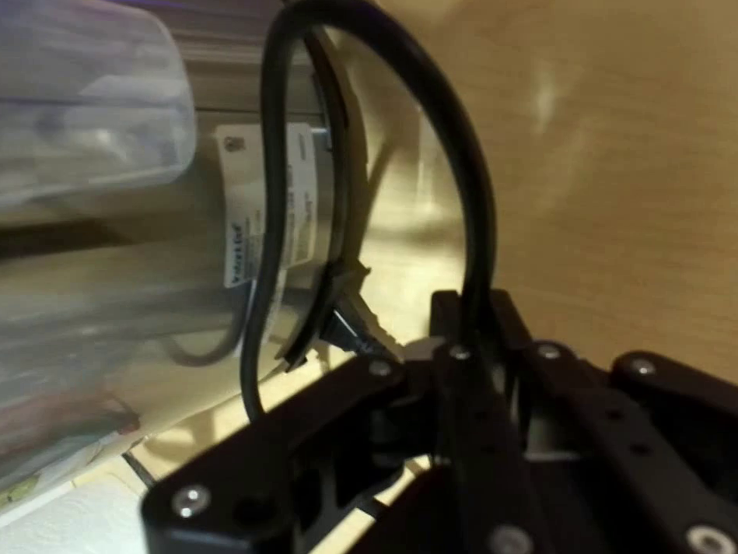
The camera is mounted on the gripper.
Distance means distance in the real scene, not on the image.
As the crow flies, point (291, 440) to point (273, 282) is 14cm.
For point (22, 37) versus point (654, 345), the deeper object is point (654, 345).
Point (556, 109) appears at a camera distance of 24cm.
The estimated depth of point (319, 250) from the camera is 26cm.
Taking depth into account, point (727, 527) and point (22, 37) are 17cm apart.
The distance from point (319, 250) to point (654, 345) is 15cm.
